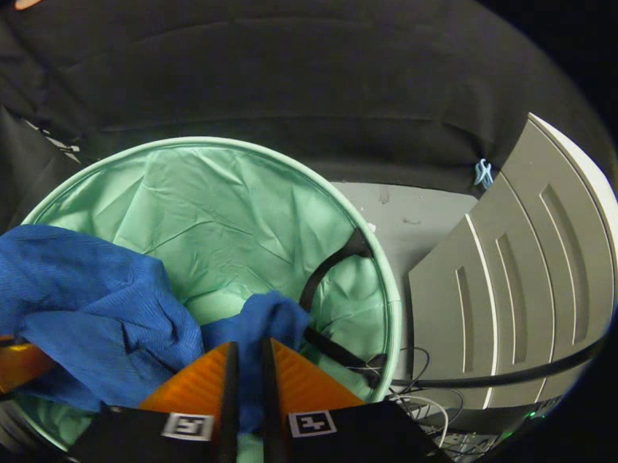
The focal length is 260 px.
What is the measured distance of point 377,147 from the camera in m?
0.965

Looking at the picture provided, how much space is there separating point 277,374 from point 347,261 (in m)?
0.152

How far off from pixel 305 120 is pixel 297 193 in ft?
2.145

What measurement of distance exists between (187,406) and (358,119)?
0.953m

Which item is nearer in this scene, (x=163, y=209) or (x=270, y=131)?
(x=163, y=209)

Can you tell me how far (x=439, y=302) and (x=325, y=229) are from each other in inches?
15.92

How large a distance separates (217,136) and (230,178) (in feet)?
2.039

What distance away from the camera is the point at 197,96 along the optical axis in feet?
2.039

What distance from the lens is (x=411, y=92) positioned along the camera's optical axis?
715 mm

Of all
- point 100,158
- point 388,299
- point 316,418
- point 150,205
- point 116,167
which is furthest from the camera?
point 100,158

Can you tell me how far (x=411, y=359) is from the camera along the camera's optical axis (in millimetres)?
596

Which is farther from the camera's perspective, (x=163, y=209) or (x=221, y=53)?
(x=221, y=53)

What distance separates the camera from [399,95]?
729 mm

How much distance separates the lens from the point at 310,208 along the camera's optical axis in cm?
26.9

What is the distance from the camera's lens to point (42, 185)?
0.523 metres

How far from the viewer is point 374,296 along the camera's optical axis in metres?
0.208

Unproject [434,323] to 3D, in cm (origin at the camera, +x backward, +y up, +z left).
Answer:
(-50.0, -22.5, -30.1)

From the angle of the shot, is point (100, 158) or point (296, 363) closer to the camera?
point (296, 363)

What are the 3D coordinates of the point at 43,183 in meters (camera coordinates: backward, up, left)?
(-0.525, 0.224, 0.936)

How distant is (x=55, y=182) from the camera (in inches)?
22.78

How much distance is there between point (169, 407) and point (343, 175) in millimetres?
1098

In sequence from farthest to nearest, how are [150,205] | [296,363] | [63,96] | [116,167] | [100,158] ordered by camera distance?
1. [100,158]
2. [63,96]
3. [150,205]
4. [116,167]
5. [296,363]

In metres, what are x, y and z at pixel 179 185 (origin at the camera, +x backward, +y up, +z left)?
(-0.297, 0.071, 0.166)
